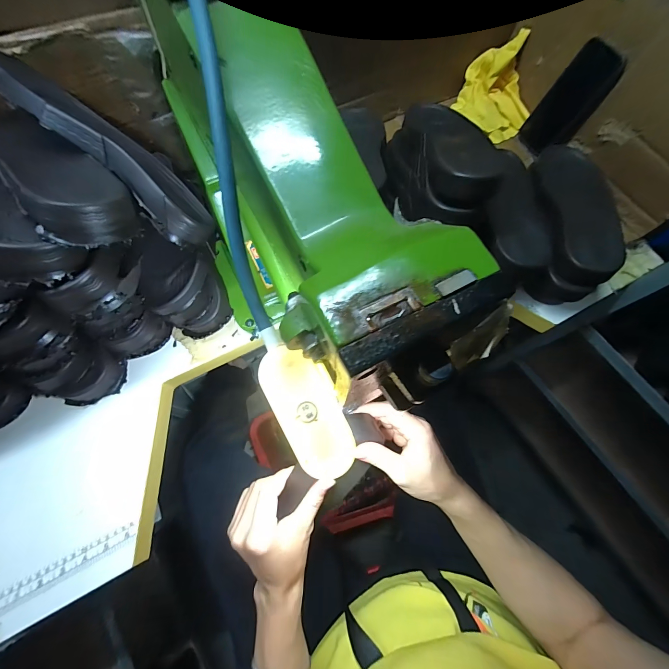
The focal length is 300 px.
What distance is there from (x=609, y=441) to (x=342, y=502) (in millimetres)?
695

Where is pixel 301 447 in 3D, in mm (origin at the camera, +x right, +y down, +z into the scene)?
(-19, 64, 172)

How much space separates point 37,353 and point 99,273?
13.5cm

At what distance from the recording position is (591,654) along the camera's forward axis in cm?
28.8

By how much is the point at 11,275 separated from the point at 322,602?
0.899 m

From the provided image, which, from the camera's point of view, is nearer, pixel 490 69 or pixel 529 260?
pixel 529 260

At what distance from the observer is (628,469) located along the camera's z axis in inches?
28.89

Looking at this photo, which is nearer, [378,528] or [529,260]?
[529,260]

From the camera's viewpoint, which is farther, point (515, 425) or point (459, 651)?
point (515, 425)

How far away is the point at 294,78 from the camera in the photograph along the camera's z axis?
0.170 m

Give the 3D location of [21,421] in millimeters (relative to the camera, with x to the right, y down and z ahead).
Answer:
(-437, 121, 425)

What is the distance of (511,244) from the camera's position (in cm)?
43.0

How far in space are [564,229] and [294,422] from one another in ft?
1.674

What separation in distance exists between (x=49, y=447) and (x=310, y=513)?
1.293 feet

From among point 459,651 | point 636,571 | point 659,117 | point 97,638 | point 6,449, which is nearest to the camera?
point 459,651

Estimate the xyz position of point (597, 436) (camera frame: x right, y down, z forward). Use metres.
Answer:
(0.661, 0.256, 0.765)

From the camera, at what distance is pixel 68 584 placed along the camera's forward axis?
0.364 m

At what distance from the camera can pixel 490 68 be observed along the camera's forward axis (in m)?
0.607

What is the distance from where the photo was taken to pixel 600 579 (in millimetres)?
934

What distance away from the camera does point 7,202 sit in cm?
30.2

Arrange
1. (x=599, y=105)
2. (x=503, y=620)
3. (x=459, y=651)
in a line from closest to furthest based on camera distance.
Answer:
(x=459, y=651)
(x=503, y=620)
(x=599, y=105)

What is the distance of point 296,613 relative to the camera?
0.302 metres

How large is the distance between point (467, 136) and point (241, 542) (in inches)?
22.45
